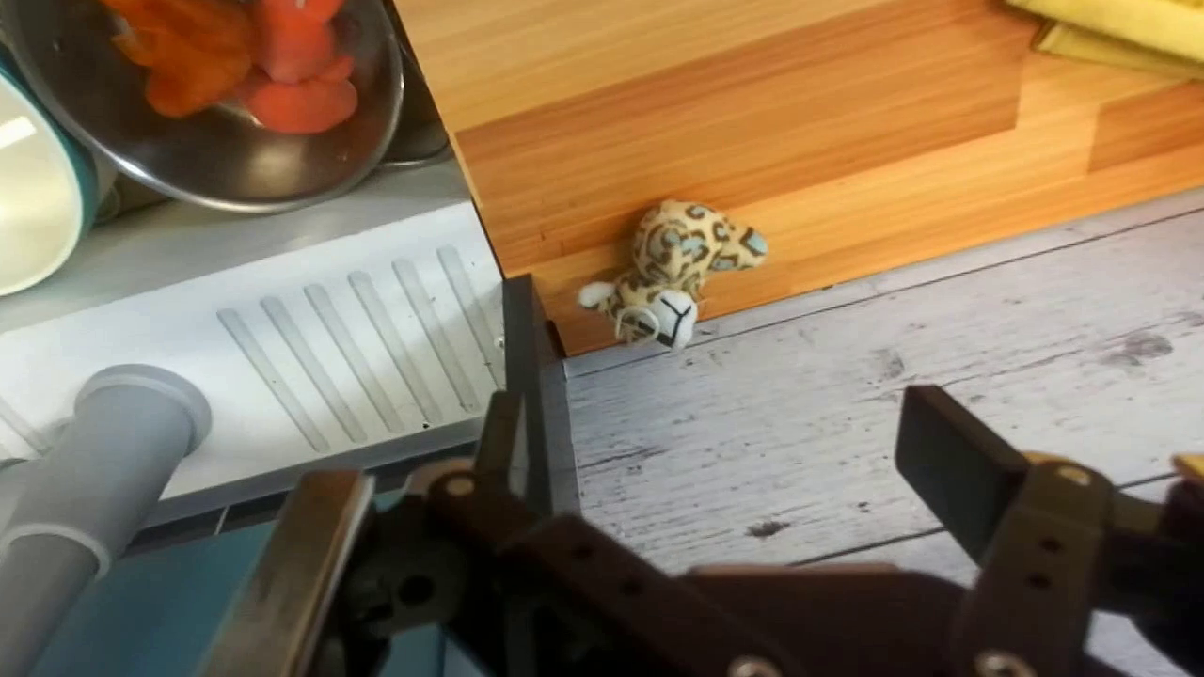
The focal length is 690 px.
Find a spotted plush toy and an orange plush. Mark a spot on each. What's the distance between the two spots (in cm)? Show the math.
Spotted plush toy: pixel (691, 243), depth ~ 23.4 cm
Orange plush: pixel (190, 39), depth ~ 24.8 cm
Difference across the image ~ 19.3 cm
Depth difference = 24.8 - 23.4 = 1.4 cm
Total distance = sqrt(difference across the image**2 + depth difference**2) = sqrt(19.3**2 + 1.4**2) = 19.4 cm
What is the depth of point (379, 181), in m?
0.288
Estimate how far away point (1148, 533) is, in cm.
11.1
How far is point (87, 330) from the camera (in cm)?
27.4
